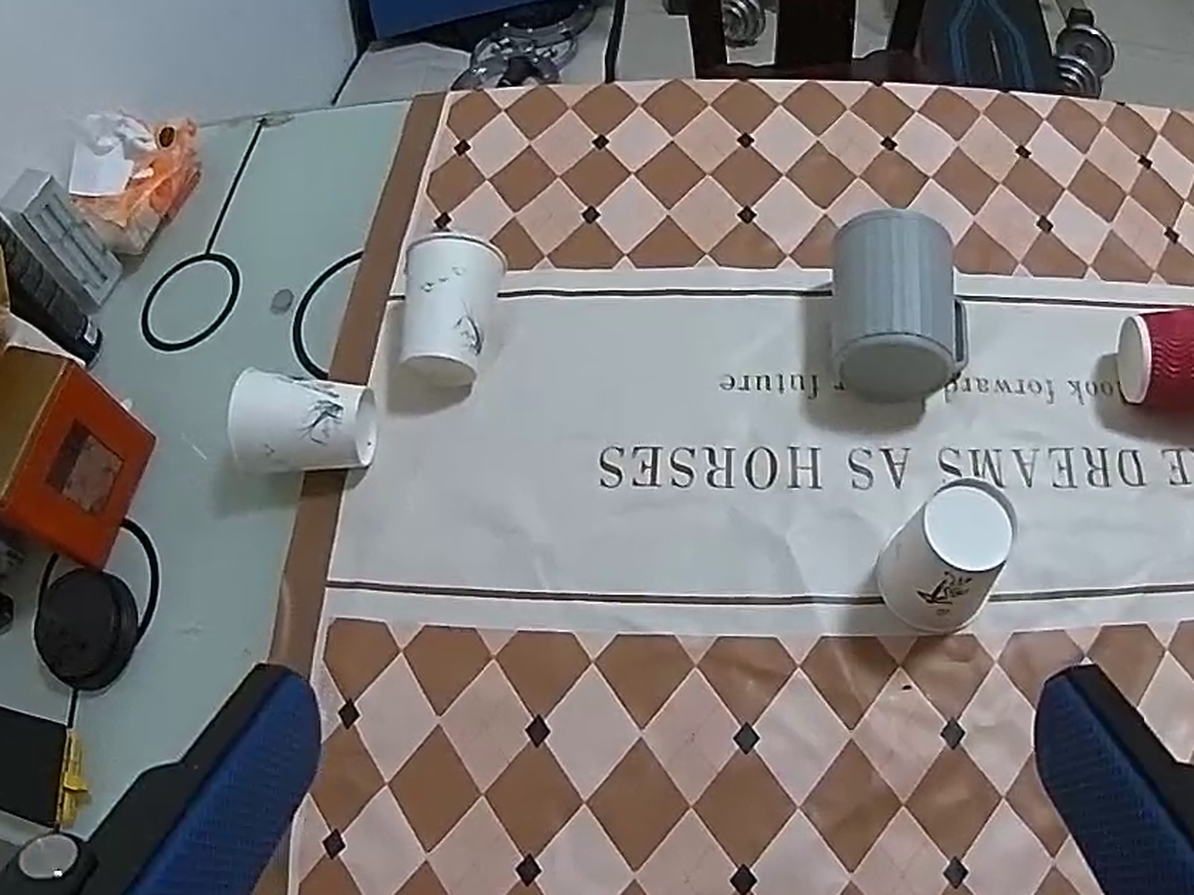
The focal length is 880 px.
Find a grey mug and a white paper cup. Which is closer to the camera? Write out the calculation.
Grey mug: pixel (898, 320), depth ~ 47.5 cm
White paper cup: pixel (947, 558), depth ~ 39.5 cm
Comparison: 39.5 < 47.5
Closer: white paper cup
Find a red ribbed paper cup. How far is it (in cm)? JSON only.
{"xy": [1191, 359], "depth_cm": 46.8}
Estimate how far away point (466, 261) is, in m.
0.53
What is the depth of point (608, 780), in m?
0.43
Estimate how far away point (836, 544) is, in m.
0.49
